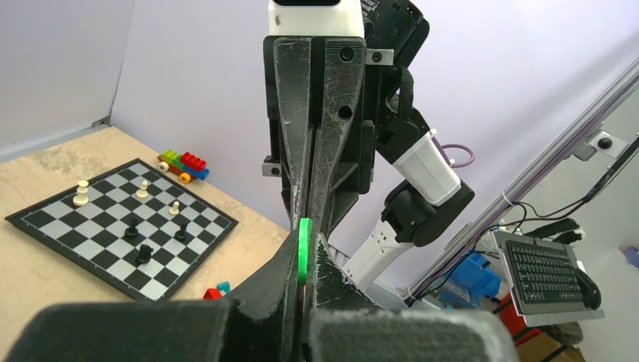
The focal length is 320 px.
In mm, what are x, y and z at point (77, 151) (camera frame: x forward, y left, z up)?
(787, 608, 78)

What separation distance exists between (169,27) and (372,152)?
2.680 ft

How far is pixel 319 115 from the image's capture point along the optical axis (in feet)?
0.61

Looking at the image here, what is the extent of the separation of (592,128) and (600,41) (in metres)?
0.17

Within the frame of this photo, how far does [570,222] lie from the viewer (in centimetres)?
125.9

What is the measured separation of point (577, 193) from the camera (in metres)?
2.10

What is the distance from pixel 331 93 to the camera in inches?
7.02

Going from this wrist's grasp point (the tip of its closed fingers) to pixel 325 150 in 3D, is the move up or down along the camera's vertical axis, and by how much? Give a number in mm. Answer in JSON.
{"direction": "up", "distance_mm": 42}

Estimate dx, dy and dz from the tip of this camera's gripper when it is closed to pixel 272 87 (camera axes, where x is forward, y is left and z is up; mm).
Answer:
(53, 24, 84)

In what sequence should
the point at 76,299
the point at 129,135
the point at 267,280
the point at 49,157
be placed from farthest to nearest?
the point at 129,135 > the point at 49,157 > the point at 76,299 > the point at 267,280

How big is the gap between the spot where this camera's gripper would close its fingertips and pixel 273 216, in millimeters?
831

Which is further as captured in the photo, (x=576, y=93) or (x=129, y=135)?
(x=129, y=135)

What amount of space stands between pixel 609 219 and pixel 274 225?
2622 mm

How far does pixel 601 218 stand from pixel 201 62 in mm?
2842

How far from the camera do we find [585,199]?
575 mm

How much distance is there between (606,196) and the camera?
2.26 m

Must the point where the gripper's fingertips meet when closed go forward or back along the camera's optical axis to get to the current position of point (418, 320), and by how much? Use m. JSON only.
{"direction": "back", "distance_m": 0.116}

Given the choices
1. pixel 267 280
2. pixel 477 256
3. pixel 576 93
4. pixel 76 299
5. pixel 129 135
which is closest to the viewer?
pixel 267 280

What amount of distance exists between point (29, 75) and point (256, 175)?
1.737ft

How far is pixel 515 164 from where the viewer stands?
0.76 meters

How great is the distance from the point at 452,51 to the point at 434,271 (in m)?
0.57

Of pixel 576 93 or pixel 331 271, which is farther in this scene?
pixel 576 93

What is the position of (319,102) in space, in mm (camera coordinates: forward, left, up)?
(187, 3, 46)

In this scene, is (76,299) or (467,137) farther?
(467,137)

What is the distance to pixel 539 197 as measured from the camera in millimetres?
2162

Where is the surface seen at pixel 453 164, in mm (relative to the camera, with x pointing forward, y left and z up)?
(754, -300, 44)

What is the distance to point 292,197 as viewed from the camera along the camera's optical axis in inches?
6.49
